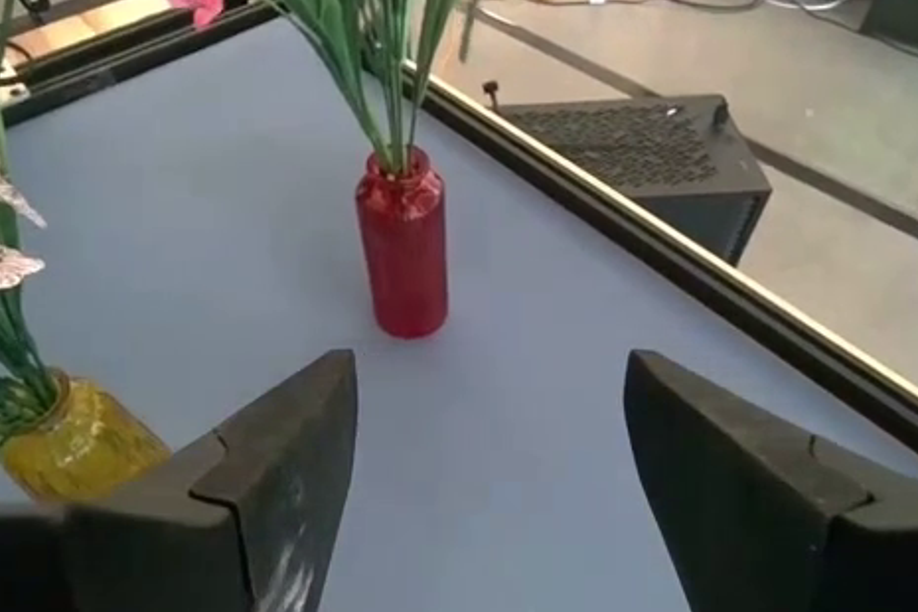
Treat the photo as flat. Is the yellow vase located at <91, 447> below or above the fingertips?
below
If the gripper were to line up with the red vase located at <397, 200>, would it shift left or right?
left
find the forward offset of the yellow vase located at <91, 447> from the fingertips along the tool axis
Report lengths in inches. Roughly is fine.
around 7 inches
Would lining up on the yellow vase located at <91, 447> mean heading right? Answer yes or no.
no
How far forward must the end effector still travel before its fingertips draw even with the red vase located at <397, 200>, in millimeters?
around 254 millimeters
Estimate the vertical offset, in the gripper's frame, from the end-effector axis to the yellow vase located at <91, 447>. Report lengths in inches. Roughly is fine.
5 inches down
